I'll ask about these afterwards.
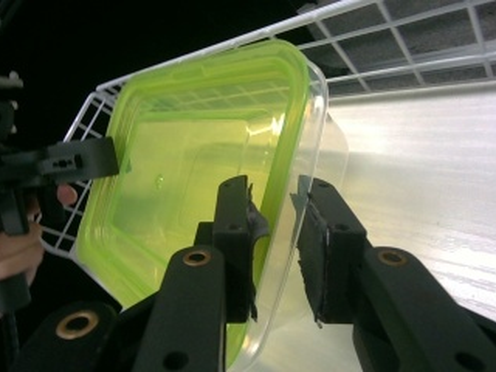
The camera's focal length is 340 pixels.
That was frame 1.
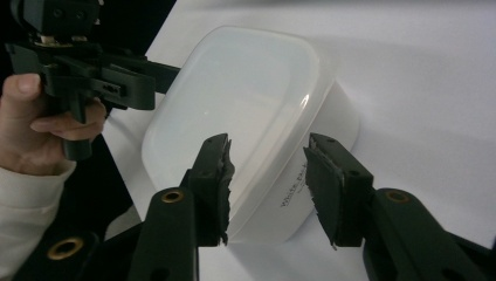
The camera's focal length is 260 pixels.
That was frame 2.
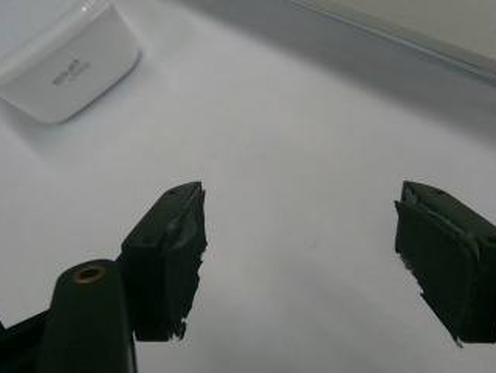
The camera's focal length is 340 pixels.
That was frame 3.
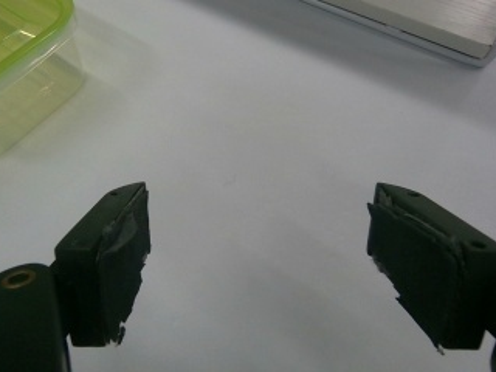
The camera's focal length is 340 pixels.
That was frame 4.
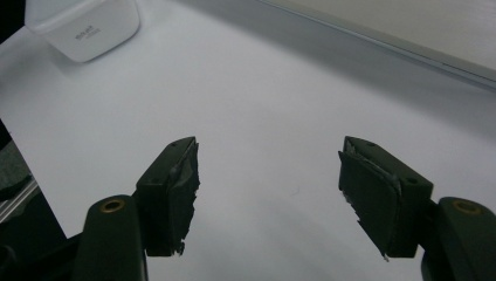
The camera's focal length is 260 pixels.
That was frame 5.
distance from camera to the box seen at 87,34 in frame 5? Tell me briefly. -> Around 11.8in.
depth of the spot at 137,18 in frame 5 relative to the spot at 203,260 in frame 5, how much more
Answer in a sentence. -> The spot at 137,18 in frame 5 sits 5.4in further back.
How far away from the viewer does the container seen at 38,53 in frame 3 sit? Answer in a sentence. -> The container seen at 38,53 in frame 3 sits about 9.3in away.
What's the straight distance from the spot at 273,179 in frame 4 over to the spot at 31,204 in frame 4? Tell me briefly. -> Looks like 5.2in.
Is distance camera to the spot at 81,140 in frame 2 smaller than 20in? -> Yep.
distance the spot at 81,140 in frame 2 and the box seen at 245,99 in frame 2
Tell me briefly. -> Roughly 7.7in.
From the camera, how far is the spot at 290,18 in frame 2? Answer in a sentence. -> I'd estimate 9.3in.
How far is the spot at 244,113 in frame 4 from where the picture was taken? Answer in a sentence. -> I'd estimate 7.9in.
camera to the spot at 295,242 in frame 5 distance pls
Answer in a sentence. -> It's 7.0in away.
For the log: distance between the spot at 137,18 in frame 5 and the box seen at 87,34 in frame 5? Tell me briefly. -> Looks like 2.5in.
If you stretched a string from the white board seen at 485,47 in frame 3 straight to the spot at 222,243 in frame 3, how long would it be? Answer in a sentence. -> The distance is about 7.8in.
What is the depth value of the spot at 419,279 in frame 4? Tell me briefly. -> 3.1in or so.
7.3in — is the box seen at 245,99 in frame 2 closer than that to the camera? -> Yep.
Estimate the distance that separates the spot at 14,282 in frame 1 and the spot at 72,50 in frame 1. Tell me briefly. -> Somewhere around 40.8in.
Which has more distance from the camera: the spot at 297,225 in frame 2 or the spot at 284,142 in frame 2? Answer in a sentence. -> The spot at 297,225 in frame 2 is deeper.
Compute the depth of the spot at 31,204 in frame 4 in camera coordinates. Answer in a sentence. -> The depth is 6.9in.
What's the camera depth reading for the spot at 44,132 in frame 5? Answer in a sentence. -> The camera is 11.6in from the spot at 44,132 in frame 5.
